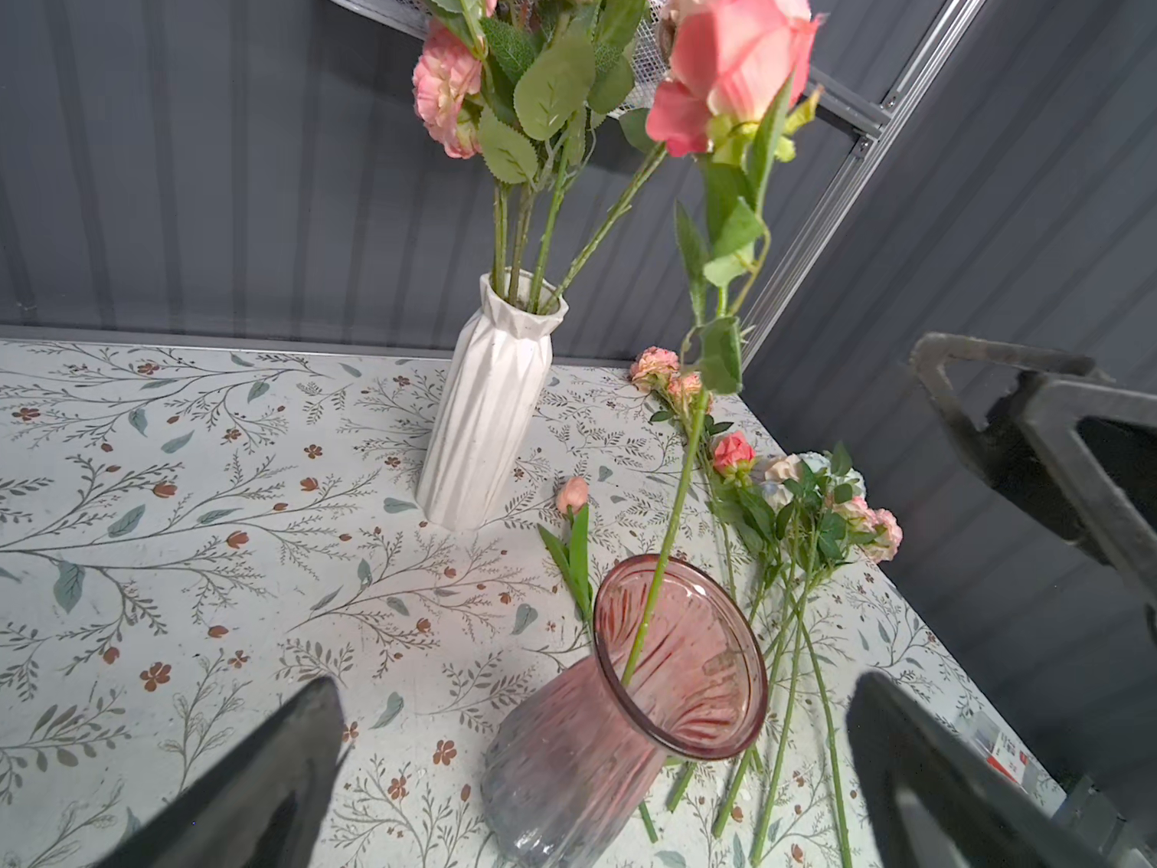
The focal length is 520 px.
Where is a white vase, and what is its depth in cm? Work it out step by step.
Pixel: (505, 352)
Edge pixels: (444, 394), (529, 421)
Size in pixels = sqrt((529 - 444)^2 + (421 - 394)^2) = 89 px
True size: about 7.5 cm
Depth = focal length * true size / size in pixels = 520 * 7.5 / 89 = 43.8 cm
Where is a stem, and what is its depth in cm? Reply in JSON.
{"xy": [643, 627], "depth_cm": 29.5}
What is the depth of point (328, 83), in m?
0.484
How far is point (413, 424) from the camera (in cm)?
59.2
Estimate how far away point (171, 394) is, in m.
0.494
